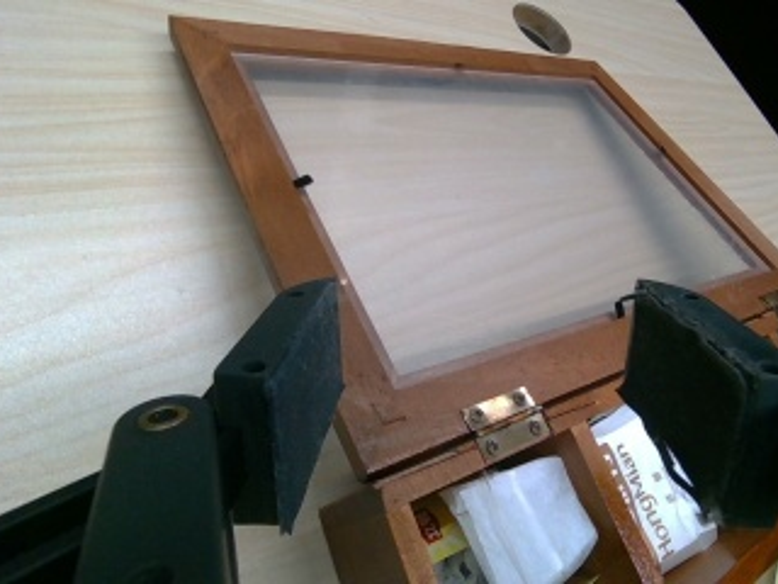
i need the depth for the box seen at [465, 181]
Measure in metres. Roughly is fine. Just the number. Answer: 0.26
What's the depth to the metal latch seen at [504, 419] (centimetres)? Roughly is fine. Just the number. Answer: 15
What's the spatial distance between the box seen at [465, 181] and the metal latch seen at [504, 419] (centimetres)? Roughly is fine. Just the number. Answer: 14
